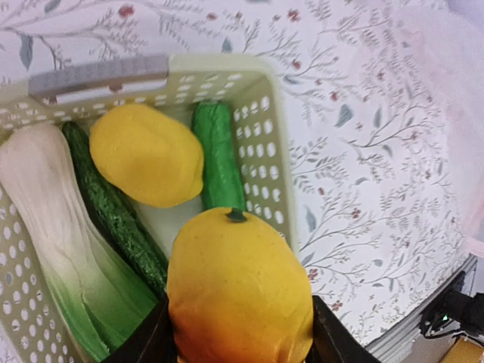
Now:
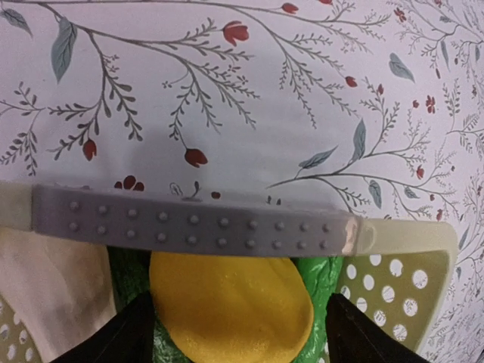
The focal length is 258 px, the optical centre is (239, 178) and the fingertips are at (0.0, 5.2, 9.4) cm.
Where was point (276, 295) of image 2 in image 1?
[169, 132]
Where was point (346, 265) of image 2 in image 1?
[235, 128]
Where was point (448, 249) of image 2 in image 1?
[257, 69]
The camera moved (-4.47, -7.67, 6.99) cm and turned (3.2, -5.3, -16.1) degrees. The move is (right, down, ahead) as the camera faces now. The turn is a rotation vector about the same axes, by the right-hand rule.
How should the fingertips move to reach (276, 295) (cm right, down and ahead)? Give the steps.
Same point in image 1: (169, 132)
Lens distortion: too large to triangulate
Estimated depth ≈ 9.5 cm
Right of the camera ≈ 1.5 cm
Down from the camera ≈ 4.7 cm
Offset = (right, down, depth) - fingertips = (1.5, 4.7, 9.5) - (0.0, 5.2, 9.4) = (1.5, -0.5, 0.1) cm
Is that point where the fingertips would close? yes
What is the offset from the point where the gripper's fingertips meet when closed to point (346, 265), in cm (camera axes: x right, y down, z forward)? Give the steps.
Same point in image 1: (235, 128)
Lens distortion: too large to triangulate
Estimated depth ≈ 13.4 cm
Right of the camera ≈ 6.1 cm
Down from the camera ≈ 5.0 cm
Offset = (right, down, depth) - fingertips = (6.1, 5.0, 13.4) - (0.0, 5.2, 9.4) = (6.1, -0.2, 4.0) cm
Is that point where the fingertips would close? no
